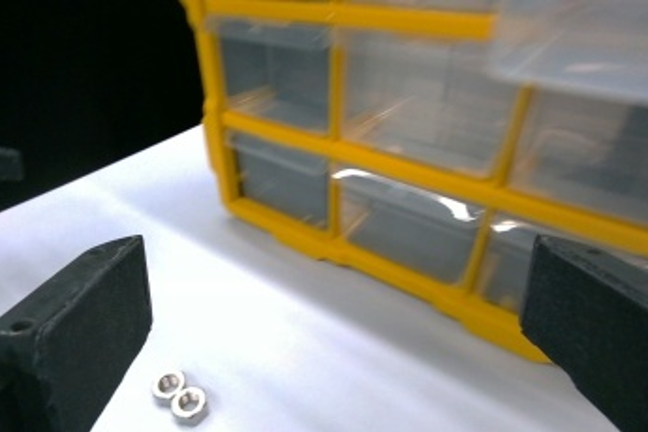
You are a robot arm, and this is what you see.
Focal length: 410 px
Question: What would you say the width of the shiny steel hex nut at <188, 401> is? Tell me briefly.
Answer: Around 2.3 cm, I'd say.

